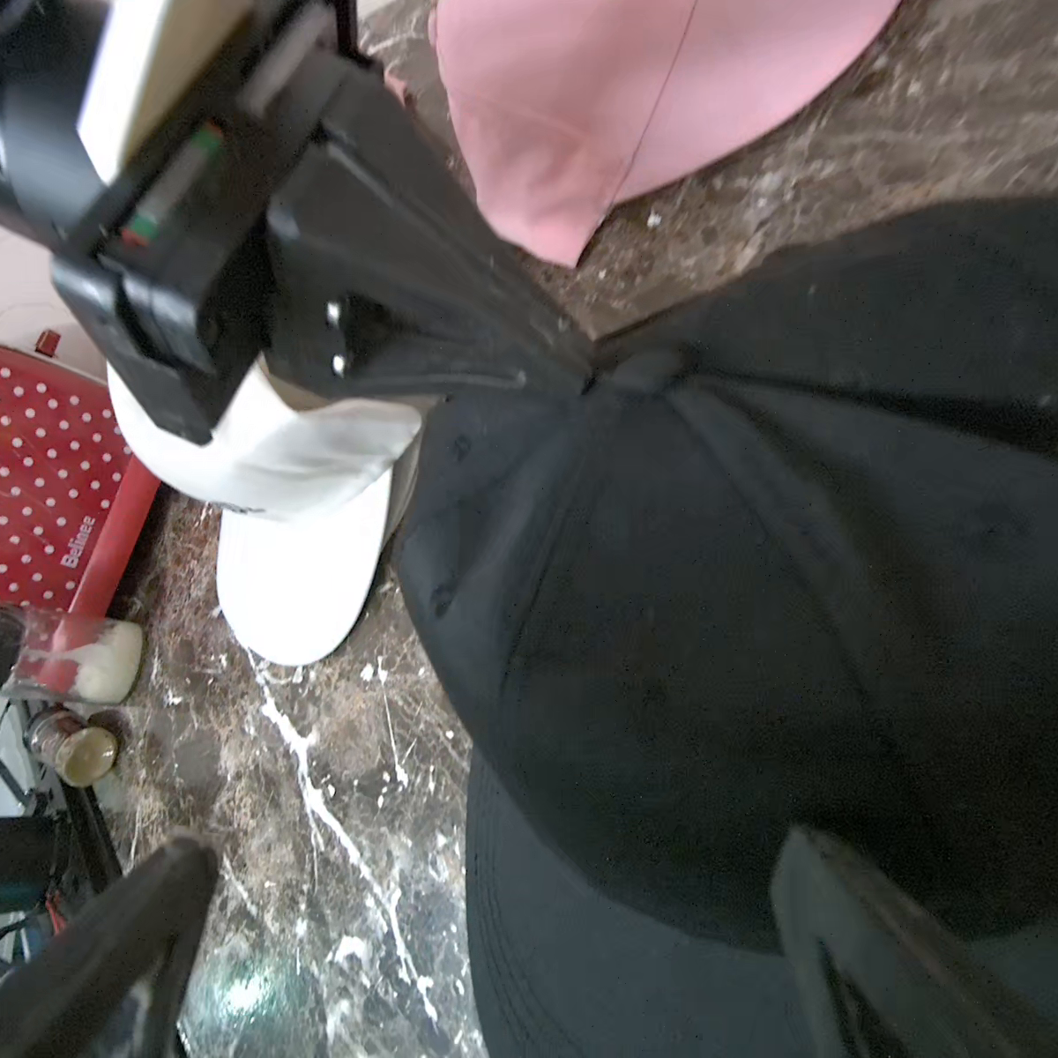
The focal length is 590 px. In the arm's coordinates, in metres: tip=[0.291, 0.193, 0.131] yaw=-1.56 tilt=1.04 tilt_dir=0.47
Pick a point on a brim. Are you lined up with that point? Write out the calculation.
Brim: at (592, 979)
Spot straight below the gripper: (739, 838)
Offset right in the image ≈ -0.043 m
Offset up in the image ≈ -0.037 m
Image right, in the arm's axes = (cos(yaw), sin(yaw)) = (cos(-1.56), sin(-1.56)) = (0.011, -1.000)
Image up, in the arm's axes = (-sin(yaw), cos(yaw)) = (1.000, 0.011)
Move = offset right × image right + offset up × image up = -0.043 × (0.011, -1.000) + (-0.037) × (1.000, 0.011) = (-0.037, 0.043) m
Target = tip + move = (0.291, 0.193) + (-0.037, 0.043) = (0.254, 0.236) m
Distance to move = √((-0.037)² + 0.043²) = 0.057 m
Lined up (within 0.02 m)? 0.057 ≥ 0.02, so no
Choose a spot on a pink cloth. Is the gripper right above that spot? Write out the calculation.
Pink cloth: at (599, 93)
Spot straight below the gripper: (739, 838)
Offset right in the image ≈ -0.002 m
Offset up in the image ≈ 0.277 m
Image right, in the arm's axes = (cos(yaw), sin(yaw)) = (cos(-1.56), sin(-1.56)) = (0.011, -1.000)
Image up, in the arm's axes = (-sin(yaw), cos(yaw)) = (1.000, 0.011)
Move = offset right × image right + offset up × image up = -0.002 × (0.011, -1.000) + 0.277 × (1.000, 0.011) = (0.277, 0.005) m
Target = tip + move = (0.291, 0.193) + (0.277, 0.005) = (0.568, 0.198) m
Distance to move = √(0.277² + 0.005²) = 0.277 m
Lined up (within 0.02 m)? 0.277 ≥ 0.02, so no
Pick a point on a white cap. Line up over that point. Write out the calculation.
White cap: at (293, 465)
Spot straight below the gripper: (739, 838)
Offset right in the image ≈ -0.144 m
Offset up in the image ≈ 0.134 m
Image right, in the arm's axes = (cos(yaw), sin(yaw)) = (cos(-1.56), sin(-1.56)) = (0.011, -1.000)
Image up, in the arm's axes = (-sin(yaw), cos(yaw)) = (1.000, 0.011)
Move = offset right × image right + offset up × image up = -0.144 × (0.011, -1.000) + 0.134 × (1.000, 0.011) = (0.132, 0.145) m
Target = tip + move = (0.291, 0.193) + (0.132, 0.145) = (0.423, 0.338) m
Distance to move = √(0.132² + 0.145²) = 0.196 m
Lined up before the move (within 0.02 m)? 0.196 ≥ 0.02, so no
